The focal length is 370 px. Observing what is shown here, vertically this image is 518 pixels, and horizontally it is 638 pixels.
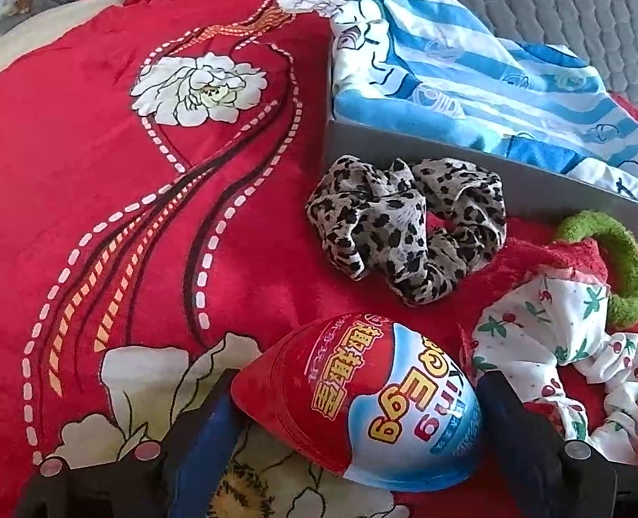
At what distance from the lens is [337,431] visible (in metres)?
0.085

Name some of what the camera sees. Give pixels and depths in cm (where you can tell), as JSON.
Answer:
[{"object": "red blanket", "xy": [43, 177]}, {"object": "leopard scrunchie", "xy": [409, 225], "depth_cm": 12.7}]

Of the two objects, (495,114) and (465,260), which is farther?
(495,114)

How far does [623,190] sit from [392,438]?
0.212m

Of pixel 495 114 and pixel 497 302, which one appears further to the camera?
pixel 495 114

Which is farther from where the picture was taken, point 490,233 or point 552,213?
point 552,213

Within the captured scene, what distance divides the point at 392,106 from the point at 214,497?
0.171m

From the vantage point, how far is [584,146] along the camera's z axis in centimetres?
26.7

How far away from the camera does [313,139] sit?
201 mm

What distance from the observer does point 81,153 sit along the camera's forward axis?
15.5 centimetres

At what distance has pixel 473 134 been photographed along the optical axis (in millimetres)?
162

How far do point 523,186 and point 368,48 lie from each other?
14.7cm

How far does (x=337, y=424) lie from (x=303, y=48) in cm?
28.5

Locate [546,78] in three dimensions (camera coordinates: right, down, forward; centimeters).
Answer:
(23.7, -20.1, 31.1)

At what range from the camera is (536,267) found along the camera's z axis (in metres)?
0.121

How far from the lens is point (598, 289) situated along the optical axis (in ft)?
0.366

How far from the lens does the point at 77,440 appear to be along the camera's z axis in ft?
0.287

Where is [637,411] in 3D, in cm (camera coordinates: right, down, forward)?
(13.2, 6.4, 10.3)
